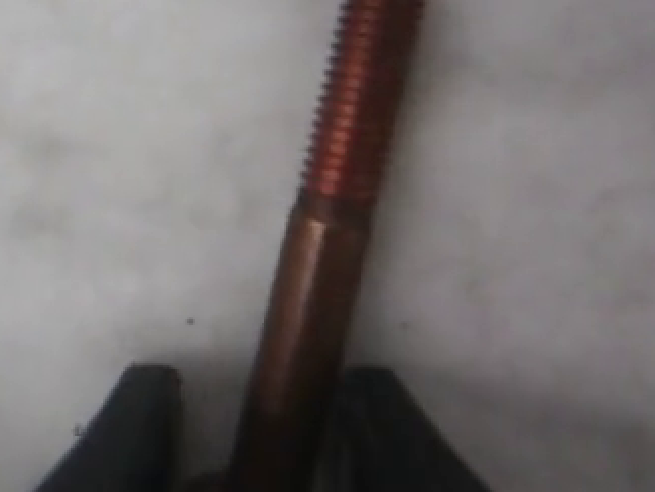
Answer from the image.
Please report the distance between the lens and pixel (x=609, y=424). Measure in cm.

~12.3 centimeters

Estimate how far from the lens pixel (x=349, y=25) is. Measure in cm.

~10.4 centimeters

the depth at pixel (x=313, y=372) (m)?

~0.108 meters

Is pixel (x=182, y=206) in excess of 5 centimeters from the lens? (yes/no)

yes

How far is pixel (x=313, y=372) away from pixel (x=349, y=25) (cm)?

~3.7 centimeters

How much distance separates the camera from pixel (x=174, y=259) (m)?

~0.120 meters

